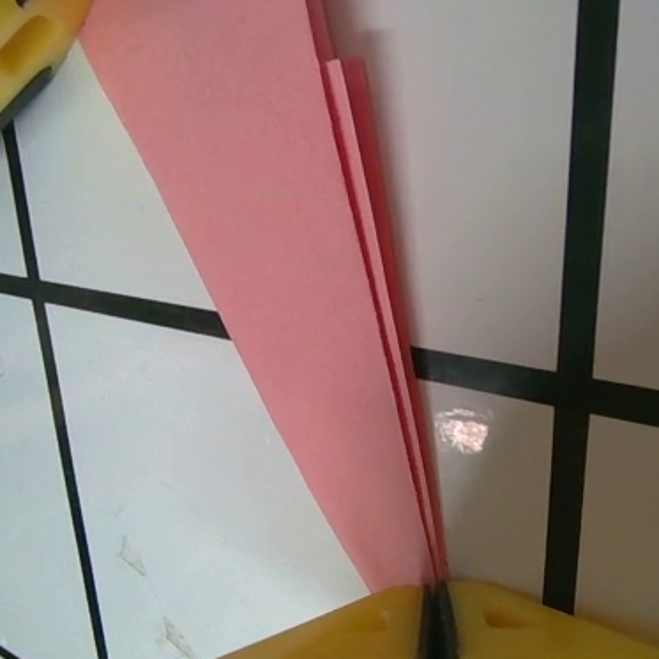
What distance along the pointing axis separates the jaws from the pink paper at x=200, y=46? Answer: Approx. 28 millimetres.
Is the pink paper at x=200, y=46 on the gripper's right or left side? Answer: left
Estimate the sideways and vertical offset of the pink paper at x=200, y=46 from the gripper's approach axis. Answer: 30 millimetres to the left / 69 millimetres up.
